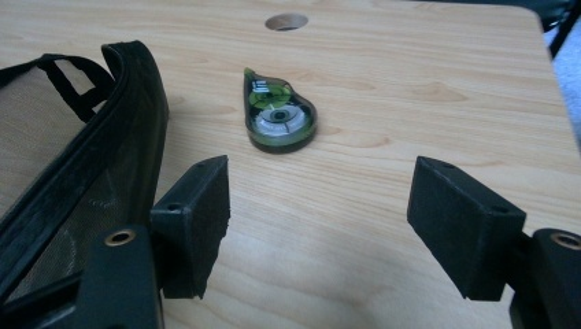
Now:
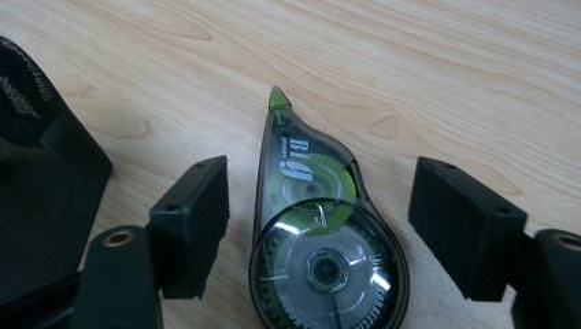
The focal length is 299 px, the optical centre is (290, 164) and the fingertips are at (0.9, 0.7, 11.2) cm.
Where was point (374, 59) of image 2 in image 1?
[297, 54]
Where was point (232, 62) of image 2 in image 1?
[221, 68]
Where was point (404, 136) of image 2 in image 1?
[317, 79]
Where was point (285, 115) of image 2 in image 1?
[253, 75]
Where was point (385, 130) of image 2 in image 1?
[306, 78]
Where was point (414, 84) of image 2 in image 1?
[320, 59]
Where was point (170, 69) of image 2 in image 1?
[189, 76]
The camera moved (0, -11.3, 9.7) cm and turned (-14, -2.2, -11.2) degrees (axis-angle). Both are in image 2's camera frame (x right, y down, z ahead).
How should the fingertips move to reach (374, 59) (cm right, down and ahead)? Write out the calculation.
In image 1: (297, 54)
Lens distortion: small
Corrected for the turn = (297, 54) rotated by (14, 2.2, 11.2) degrees = (342, -34)
Parallax in y = -34 - 59 = -93 px
Pixels from centre = -34 - 164 = -198 px
Depth = (focal length * move down - pixels from centre * move ahead) / parallax = (299 * (-11.3) - (-198) * 9.7) / (-93) = (-3378.7 - (-1920.6)) / (-93) = -1458.1 / (-93) = 15.7 cm
Right of the camera = (x - centre x) * depth / focal length = (374 - 290) * 15.7 / 299 = 4.4 cm
Down from the camera = (y - centre y) * depth / focal length = (59 - 164) * 15.7 / 299 = -5.5 cm
From the fingertips = (right, down, depth) - fingertips = (4.4, -5.5, 15.7) - (0.9, 0.7, 11.2) = (3.5, -6.2, 4.5) cm
Between the fingers? no
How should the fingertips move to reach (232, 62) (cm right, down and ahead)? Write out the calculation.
In image 1: (221, 68)
Lens distortion: small
Corrected for the turn = (221, 68) rotated by (14, 2.2, 11.2) degrees = (255, -32)
Parallax in y = -32 - 62 = -94 px
Pixels from centre = -32 - 164 = -196 px
Depth = (focal length * move down - pixels from centre * move ahead) / parallax = (299 * (-11.3) - (-196) * 9.7) / (-94) = (-3378.7 - (-1901.2)) / (-94) = -1477.5 / (-94) = 15.7 cm
Right of the camera = (x - centre x) * depth / focal length = (232 - 290) * 15.7 / 299 = -3.0 cm
Down from the camera = (y - centre y) * depth / focal length = (62 - 164) * 15.7 / 299 = -5.4 cm
From the fingertips = (right, down, depth) - fingertips = (-3.0, -5.4, 15.7) - (0.9, 0.7, 11.2) = (-3.9, -6.1, 4.5) cm
Between the fingers? no
